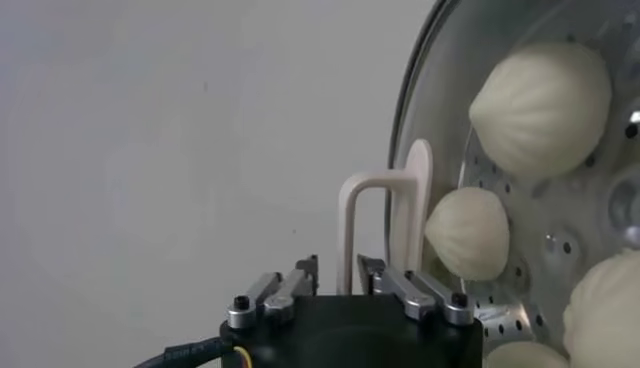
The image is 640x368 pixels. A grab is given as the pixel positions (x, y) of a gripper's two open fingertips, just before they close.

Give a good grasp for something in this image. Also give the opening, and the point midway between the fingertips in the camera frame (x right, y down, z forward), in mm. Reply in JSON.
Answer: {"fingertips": [[517, 184], [567, 31]], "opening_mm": 88, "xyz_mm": [126, -42, 188]}

